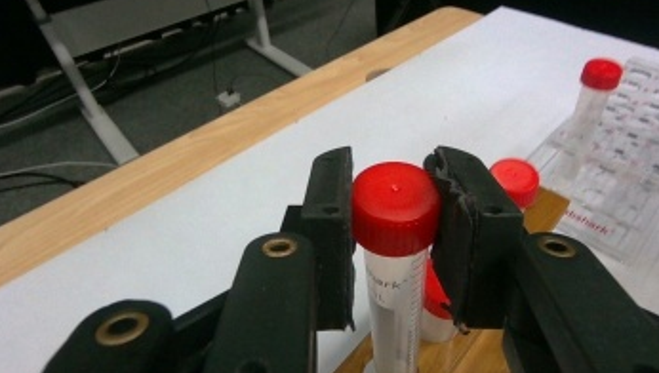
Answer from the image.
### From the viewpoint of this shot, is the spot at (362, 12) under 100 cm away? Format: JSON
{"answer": false}

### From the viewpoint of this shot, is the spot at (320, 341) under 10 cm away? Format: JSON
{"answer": false}

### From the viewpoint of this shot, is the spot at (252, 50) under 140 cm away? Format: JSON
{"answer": false}

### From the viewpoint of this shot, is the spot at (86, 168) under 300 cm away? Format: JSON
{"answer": true}

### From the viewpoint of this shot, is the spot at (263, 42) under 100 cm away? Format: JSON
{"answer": false}

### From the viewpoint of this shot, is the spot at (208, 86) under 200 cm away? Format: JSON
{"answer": true}

